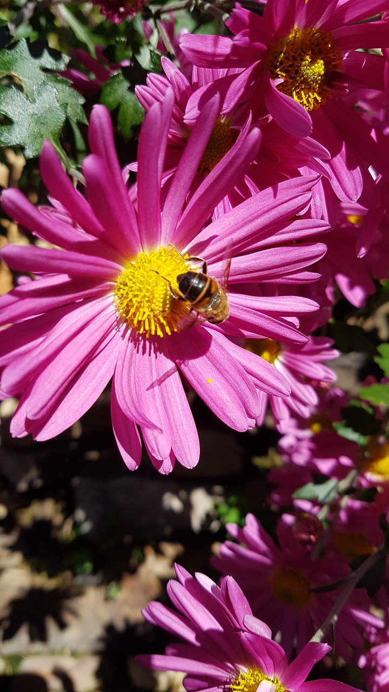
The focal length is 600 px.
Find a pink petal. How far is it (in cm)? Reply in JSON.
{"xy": [216, 376], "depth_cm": 12.4}
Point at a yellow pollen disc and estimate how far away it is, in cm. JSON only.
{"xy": [152, 292], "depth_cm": 12.7}
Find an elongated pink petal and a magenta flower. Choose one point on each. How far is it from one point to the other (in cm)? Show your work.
Elongated pink petal: at (152, 170), depth ≈ 10.5 cm
Magenta flower: at (227, 131), depth ≈ 12.2 cm
Offset in the image plane ≈ 1.9 cm
Depth offset = 12.2 − 10.5 = 1.7 cm
Distance = √(offset in the image plane² + depth offset²) = √(1.9² + 1.7²) = 2.5 cm
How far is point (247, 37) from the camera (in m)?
0.104
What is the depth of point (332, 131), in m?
0.122
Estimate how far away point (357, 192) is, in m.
0.115
